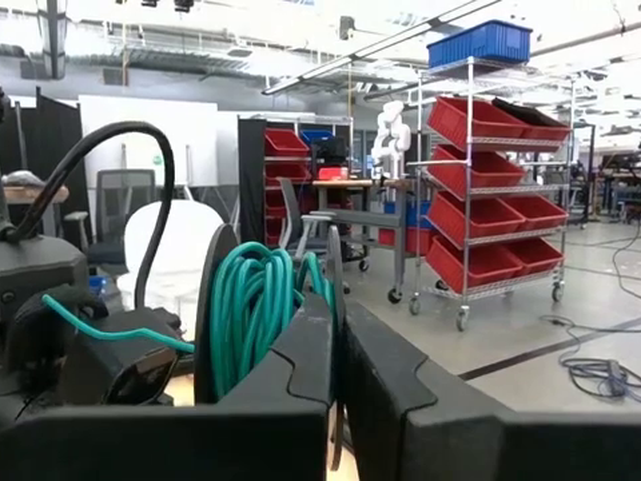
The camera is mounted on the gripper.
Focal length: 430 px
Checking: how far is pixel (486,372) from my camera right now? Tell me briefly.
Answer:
Pixel (486,372) is at a depth of 2.33 metres.
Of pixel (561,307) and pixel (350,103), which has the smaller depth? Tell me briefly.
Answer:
In the comparison between pixel (561,307) and pixel (350,103), the closer to the camera is pixel (561,307).
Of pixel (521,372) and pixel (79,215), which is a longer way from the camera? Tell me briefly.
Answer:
Comparing how far pixel (521,372) and pixel (79,215) are from the camera, the farther is pixel (79,215).
